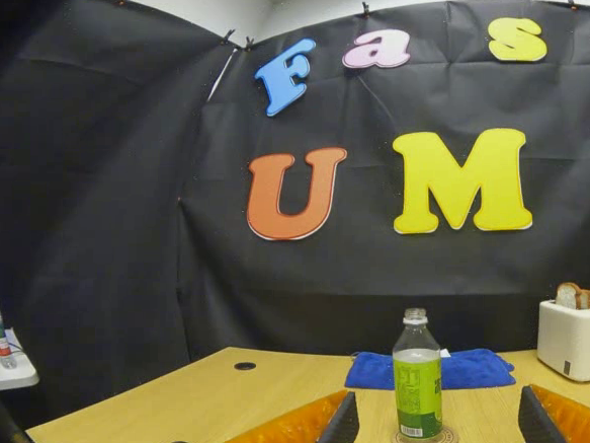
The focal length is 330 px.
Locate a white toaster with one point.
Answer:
(581, 339)

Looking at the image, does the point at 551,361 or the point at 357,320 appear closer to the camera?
the point at 551,361

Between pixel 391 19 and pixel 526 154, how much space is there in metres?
0.753

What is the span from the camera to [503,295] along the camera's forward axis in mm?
561

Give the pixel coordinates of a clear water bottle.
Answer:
(417, 378)

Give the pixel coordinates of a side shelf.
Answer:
[12,372]

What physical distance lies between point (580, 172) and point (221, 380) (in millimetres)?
966

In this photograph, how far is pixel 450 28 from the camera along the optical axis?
772 mm

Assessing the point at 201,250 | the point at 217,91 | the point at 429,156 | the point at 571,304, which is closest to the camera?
the point at 571,304

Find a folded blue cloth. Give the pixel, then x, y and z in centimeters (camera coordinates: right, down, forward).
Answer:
[476,368], at (32.4, 32.3, 47.7)

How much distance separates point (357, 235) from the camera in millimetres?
748

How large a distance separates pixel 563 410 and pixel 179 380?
0.696 metres

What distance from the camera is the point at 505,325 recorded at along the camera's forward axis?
1.822ft

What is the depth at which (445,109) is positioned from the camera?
712mm

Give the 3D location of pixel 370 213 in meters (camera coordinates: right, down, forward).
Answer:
(0.179, -0.022, 0.746)

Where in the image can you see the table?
(192, 401)

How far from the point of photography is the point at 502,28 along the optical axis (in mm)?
685

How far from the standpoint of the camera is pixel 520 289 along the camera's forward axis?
1.786 ft

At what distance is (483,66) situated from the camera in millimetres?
690

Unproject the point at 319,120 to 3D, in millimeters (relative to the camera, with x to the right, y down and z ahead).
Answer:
(49, -333, 907)

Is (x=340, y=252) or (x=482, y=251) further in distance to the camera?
(x=340, y=252)

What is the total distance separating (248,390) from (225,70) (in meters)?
1.268
